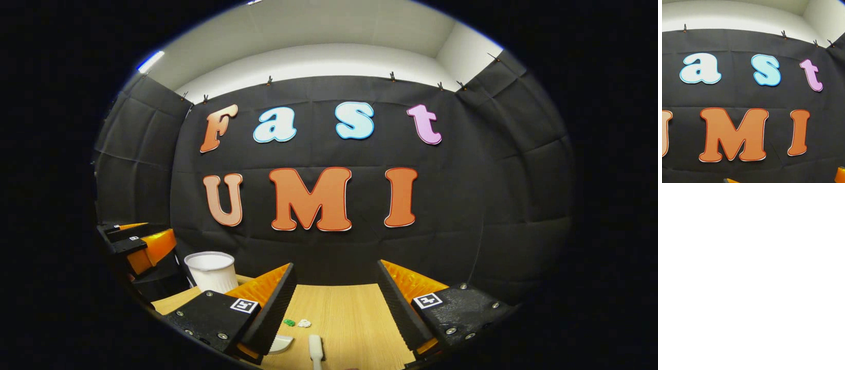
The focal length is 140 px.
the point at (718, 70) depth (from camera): 809 mm.
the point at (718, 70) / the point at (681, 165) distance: 636 mm.
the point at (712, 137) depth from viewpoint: 616 mm.
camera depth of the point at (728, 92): 758 mm.
